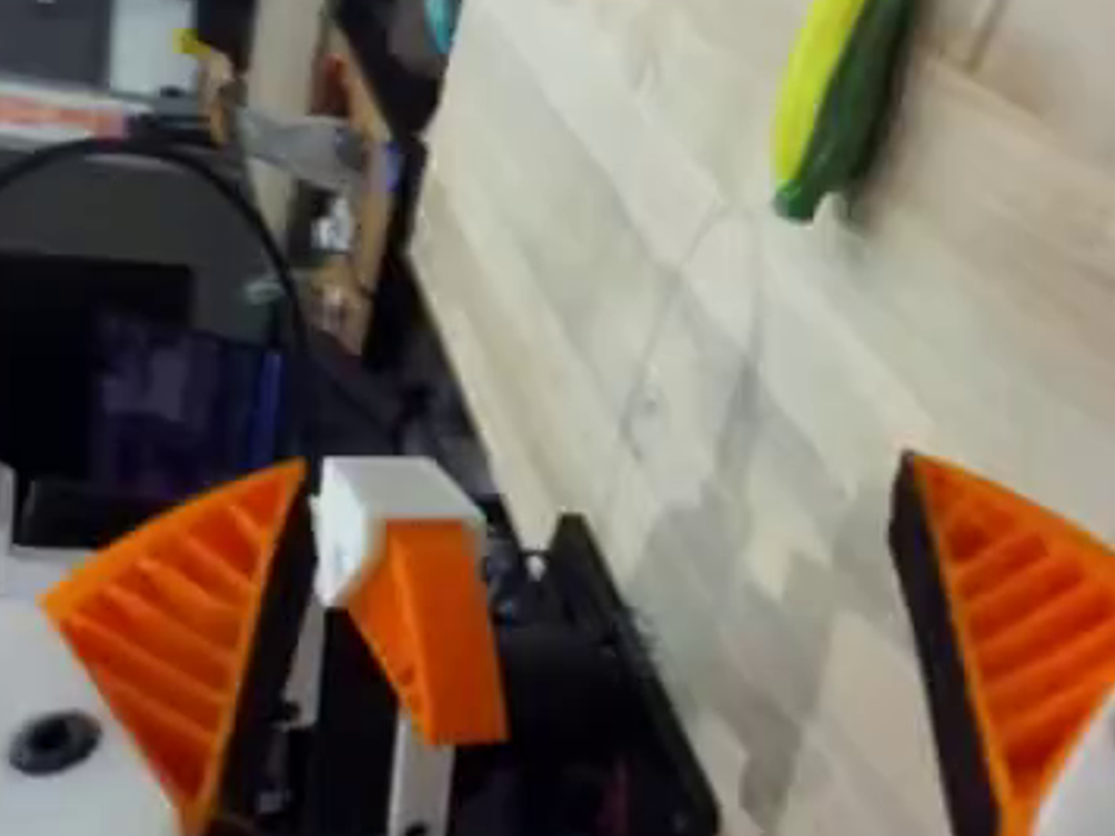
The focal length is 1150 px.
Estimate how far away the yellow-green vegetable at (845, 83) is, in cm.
39.7
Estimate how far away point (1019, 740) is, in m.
0.106
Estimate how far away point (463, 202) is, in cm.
82.3
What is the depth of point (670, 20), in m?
0.544
